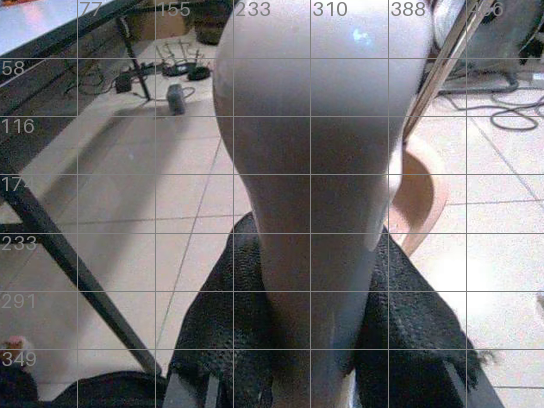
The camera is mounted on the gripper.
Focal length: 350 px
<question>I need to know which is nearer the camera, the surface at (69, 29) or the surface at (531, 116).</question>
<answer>the surface at (69, 29)</answer>
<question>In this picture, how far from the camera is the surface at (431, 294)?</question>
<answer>6.2 cm</answer>
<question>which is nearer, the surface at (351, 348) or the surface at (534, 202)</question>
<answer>the surface at (351, 348)</answer>
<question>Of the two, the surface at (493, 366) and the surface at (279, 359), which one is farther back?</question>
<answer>the surface at (493, 366)</answer>
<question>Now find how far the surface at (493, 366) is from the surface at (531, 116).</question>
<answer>109.5 cm</answer>
